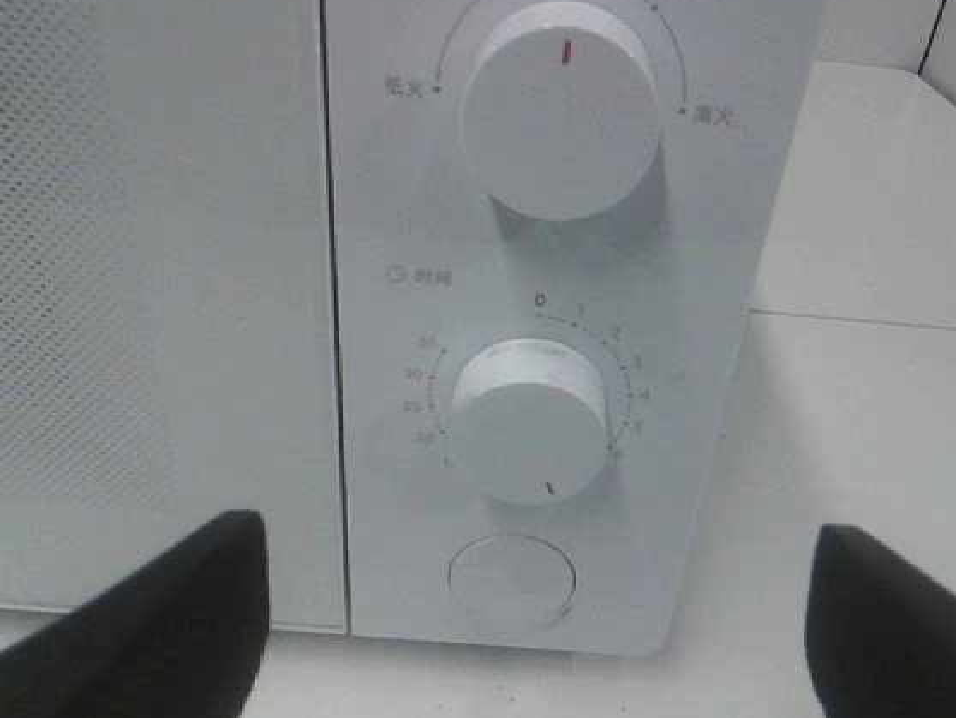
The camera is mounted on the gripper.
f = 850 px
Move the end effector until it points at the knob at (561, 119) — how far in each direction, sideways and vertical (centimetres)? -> 0 cm right, 6 cm up.
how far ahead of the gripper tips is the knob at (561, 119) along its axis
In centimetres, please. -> Roughly 6 cm.
